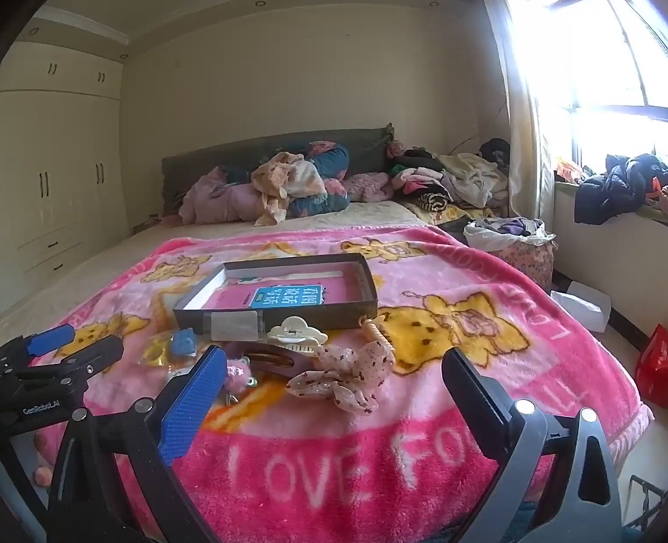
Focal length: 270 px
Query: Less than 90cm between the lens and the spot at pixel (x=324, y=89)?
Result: No
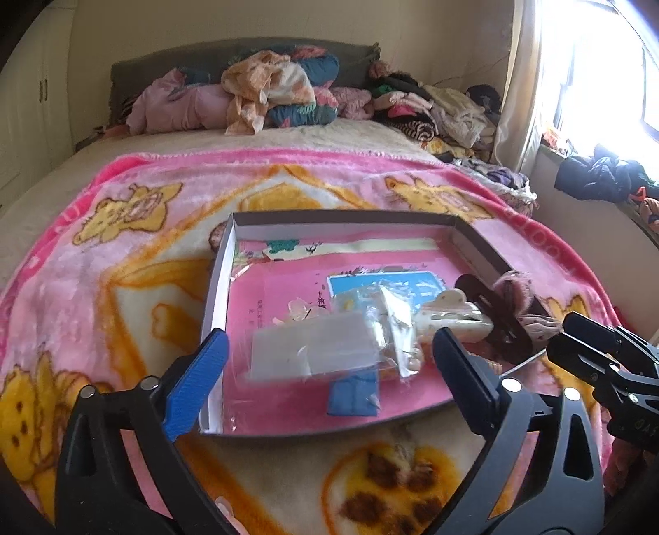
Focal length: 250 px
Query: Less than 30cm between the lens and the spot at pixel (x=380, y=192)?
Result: No
